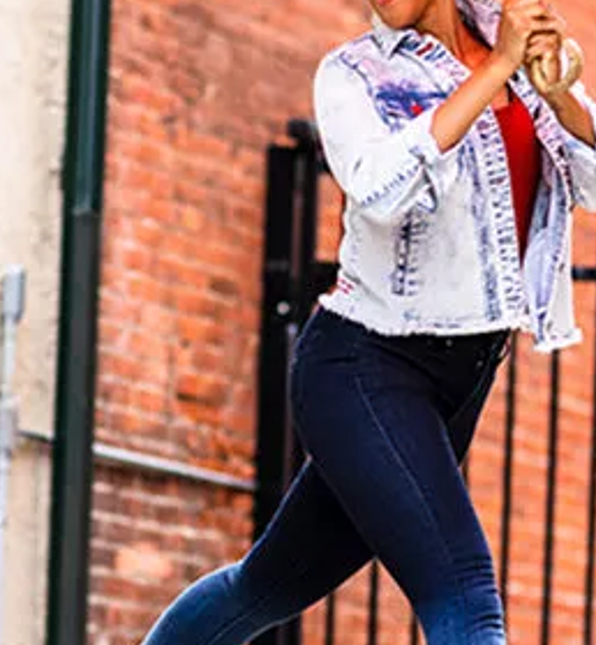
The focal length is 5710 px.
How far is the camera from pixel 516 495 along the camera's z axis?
18672 mm

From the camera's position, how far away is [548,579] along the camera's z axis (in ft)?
52.8

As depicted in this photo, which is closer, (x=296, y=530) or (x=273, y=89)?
(x=296, y=530)

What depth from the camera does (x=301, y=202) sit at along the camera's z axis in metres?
16.5

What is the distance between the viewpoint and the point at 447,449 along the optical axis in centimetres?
948

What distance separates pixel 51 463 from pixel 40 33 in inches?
43.2

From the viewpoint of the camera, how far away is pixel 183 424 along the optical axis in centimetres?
1572

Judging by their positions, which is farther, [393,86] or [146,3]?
[146,3]

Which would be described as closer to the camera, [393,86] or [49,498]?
[393,86]

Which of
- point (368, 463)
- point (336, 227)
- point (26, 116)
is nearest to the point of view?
point (368, 463)

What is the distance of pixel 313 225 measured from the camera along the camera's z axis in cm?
1644

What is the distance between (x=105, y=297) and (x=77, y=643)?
0.97 metres

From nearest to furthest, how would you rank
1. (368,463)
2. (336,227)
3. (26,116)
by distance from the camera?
(368,463)
(26,116)
(336,227)

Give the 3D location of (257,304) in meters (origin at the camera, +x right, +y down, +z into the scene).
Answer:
(-0.12, -0.05, 16.43)

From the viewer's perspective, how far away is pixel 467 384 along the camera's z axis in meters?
9.64

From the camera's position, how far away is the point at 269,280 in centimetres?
1644

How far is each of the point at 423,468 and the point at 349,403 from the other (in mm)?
173

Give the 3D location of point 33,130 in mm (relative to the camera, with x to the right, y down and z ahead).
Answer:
(-673, -488, 14541)

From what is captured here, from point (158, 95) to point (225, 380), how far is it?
3.59 ft

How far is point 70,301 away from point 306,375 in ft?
16.4

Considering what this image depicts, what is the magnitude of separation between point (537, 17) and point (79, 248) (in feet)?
18.0

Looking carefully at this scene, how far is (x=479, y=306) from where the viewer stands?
9466mm

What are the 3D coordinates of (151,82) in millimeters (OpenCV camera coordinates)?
(-393, -644, 15306)
